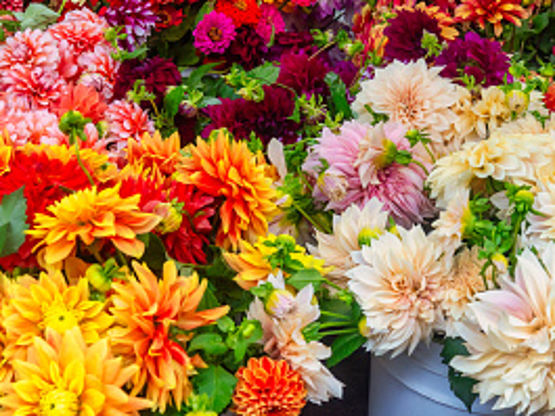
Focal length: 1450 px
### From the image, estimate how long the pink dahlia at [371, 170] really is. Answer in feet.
0.5 ft

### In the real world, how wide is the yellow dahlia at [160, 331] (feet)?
0.5 ft

